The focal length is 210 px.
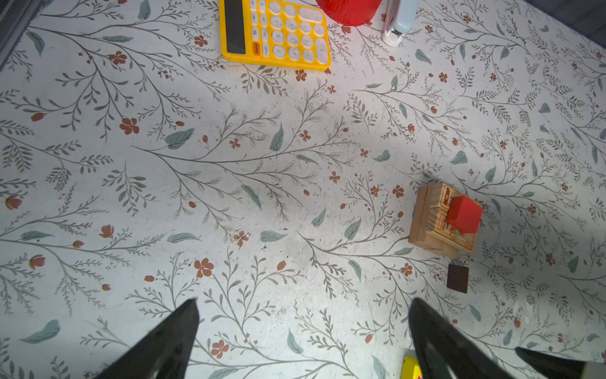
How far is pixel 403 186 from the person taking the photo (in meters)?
0.295

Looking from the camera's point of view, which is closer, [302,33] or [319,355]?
[319,355]

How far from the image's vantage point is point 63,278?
198mm

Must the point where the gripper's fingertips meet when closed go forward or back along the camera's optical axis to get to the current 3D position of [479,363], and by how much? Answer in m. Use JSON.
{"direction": "back", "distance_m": 0.032}

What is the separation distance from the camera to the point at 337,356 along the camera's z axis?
0.243 metres

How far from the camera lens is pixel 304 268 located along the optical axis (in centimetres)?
24.9

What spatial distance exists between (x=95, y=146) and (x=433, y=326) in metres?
0.311

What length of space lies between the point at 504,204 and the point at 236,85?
0.425 meters

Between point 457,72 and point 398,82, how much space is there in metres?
0.119

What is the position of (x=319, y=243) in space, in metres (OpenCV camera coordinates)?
(0.020, 0.061, 0.257)

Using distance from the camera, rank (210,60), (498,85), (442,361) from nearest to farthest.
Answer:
(442,361) < (210,60) < (498,85)

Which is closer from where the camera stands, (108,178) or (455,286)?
(108,178)

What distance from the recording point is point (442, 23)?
359mm

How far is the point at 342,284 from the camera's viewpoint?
25.6 cm

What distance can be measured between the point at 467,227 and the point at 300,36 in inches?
11.75

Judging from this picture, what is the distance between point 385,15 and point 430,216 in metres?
0.295

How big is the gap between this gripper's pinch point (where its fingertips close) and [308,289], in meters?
0.163

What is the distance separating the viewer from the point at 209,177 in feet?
0.790

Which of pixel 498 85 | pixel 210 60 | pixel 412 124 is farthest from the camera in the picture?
pixel 498 85

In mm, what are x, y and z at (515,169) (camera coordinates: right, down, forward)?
(346, -30, 346)

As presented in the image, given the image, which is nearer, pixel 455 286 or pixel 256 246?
pixel 256 246

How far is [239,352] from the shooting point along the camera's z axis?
8.72 inches

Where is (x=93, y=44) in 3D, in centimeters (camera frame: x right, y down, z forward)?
(-23.0, -14.9, 23.4)

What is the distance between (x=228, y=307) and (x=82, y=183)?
7.38 inches

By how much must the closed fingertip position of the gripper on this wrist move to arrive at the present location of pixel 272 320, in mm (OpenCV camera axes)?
(-32, 83, 139)

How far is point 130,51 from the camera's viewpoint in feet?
0.792

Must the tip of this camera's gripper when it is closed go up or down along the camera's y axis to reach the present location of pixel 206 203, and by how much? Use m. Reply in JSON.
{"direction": "up", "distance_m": 0.036}
